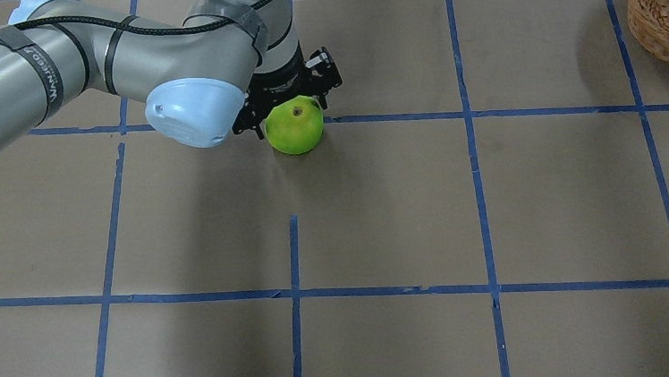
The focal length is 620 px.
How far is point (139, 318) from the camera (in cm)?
78.1
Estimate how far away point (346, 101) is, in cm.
89.4
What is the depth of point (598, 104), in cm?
86.9
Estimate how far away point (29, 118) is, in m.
0.475
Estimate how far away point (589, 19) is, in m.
0.927
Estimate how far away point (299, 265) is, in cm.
79.8
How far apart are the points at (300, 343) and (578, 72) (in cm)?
54.6
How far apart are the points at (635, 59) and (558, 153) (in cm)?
20.0
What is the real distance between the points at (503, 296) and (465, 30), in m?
0.389
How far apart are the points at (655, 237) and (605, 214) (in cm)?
6.4
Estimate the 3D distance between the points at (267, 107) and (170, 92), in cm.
25.1
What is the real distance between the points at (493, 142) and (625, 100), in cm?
19.7
